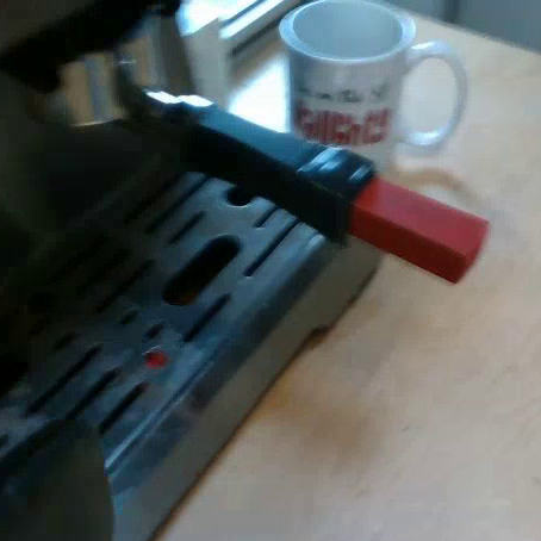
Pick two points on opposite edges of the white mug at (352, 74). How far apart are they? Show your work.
Actual size ≈ 13.2 cm
Opposite edges: (283, 45), (459, 119)
Size in pixels = √((459 − 283)² + (119 − 45)²) = 191 px
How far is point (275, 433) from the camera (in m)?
0.365
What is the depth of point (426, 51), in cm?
46.6
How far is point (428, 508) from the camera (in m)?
0.340
